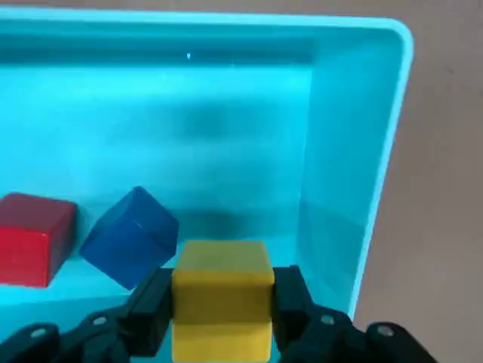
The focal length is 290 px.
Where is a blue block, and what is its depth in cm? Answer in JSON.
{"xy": [131, 240], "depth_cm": 20.5}
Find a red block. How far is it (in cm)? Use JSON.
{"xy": [38, 226], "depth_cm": 20.0}
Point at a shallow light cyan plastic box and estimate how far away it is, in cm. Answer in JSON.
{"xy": [253, 121], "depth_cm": 23.4}
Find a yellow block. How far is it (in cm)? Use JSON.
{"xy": [223, 279], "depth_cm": 12.3}
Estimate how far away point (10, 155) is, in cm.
21.8
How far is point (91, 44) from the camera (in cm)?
19.1
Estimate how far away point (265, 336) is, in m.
0.128
